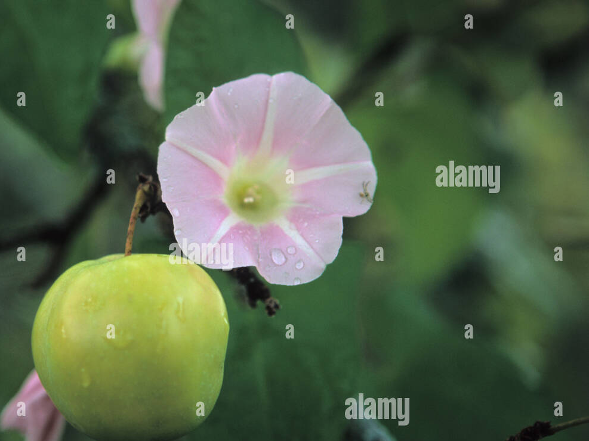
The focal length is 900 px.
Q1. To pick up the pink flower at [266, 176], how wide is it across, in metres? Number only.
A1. 0.056

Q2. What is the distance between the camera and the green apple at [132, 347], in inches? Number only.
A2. 9.0

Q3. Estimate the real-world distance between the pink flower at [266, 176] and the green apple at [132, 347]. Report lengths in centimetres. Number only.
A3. 6.3

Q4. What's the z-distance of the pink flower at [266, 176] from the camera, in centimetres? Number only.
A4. 25.3

